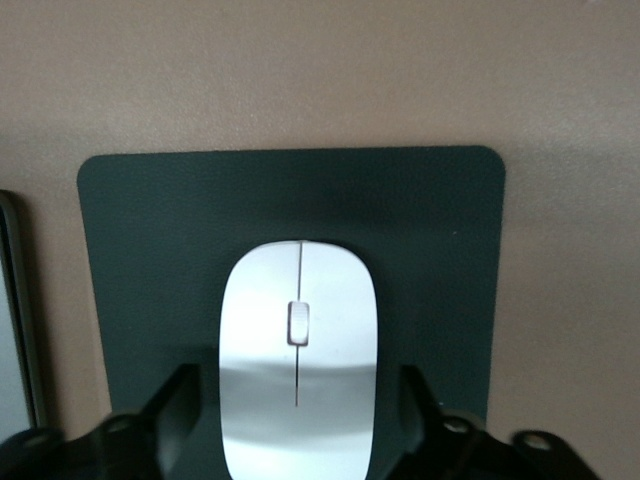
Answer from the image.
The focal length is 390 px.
What is the fingertip distance to the mouse? Use metres.
0.036 metres
